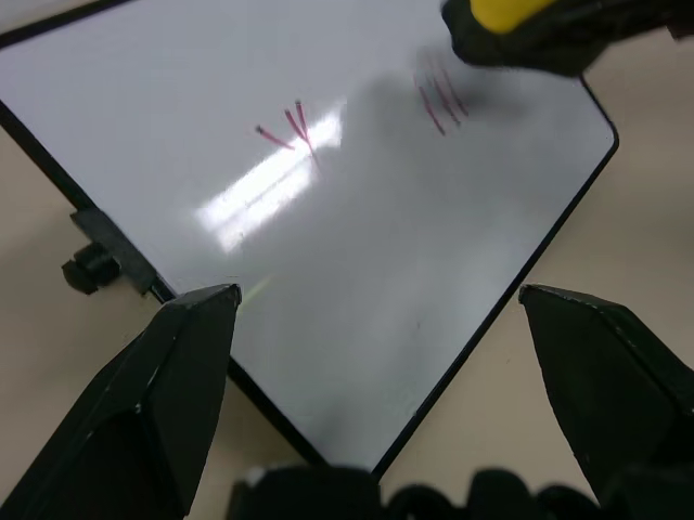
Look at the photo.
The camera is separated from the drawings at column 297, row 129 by 181 millimeters.
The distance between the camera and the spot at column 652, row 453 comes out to 63 millimeters.
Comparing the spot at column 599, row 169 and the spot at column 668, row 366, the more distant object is the spot at column 599, row 169.
